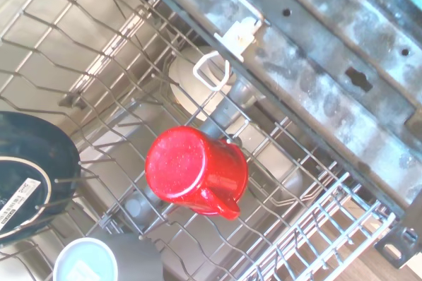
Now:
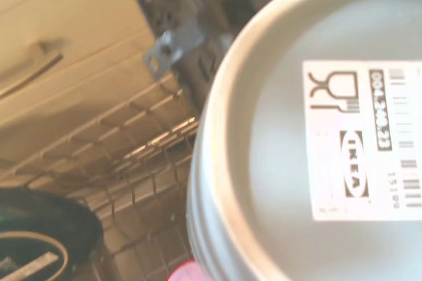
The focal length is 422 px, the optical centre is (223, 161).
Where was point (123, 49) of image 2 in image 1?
out of view
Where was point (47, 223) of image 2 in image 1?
[12, 143]
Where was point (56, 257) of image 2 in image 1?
[38, 182]
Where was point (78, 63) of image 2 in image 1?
out of view
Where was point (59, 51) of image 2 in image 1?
out of view
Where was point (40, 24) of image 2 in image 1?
out of view
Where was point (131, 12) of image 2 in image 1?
out of view
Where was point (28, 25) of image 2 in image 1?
out of view
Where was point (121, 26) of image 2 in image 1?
out of view
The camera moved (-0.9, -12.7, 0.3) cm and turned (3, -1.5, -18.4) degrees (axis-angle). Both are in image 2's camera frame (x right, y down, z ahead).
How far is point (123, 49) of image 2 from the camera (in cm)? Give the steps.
Match in image 1: out of view, so can't triangulate
Estimated depth ≈ 45.6 cm
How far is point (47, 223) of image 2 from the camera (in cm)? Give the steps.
Match in image 1: (12, 143)
Lens distortion: small
Without the rotation = (12, 143) rotated by (-3, 1.5, 18.4) degrees = (39, 102)
Disparity in y = 102 - 223 = -121 px
Pixels from centre = 102 - 161 = -59 px
Depth = (focal length · move down - pixels from centre · move ahead) / disparity = (422 · (-12.7) - (-59) · 0.3) / (-121) = (-5359.4 - (-17.7)) / (-121) = -5341.7 / (-121) = 44.1 cm
